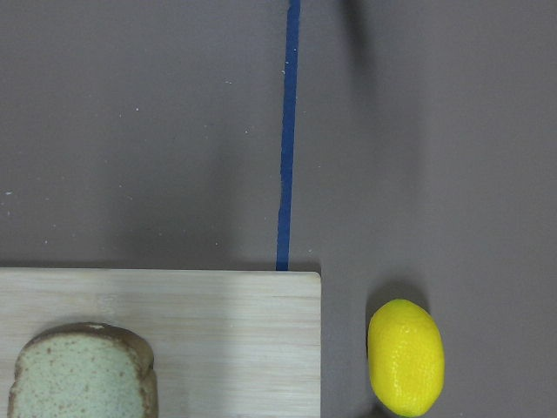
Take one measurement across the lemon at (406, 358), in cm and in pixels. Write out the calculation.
Real span ≈ 5.3 cm
Endpoints: (368, 358), (444, 358)
Span in the image = 444 − 368 = 76 px
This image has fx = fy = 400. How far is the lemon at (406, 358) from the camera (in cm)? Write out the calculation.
Depth = focal length × real span / span in the image = 400 × 5.3 / 76 = 27.9 cm
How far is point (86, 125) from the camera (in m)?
0.334
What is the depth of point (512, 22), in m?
0.315
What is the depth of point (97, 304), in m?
0.328
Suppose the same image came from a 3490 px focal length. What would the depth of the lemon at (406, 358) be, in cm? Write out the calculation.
Depth = focal length × real span / span in the image = 3490 × 5.3 / 76 = 243.4 cm
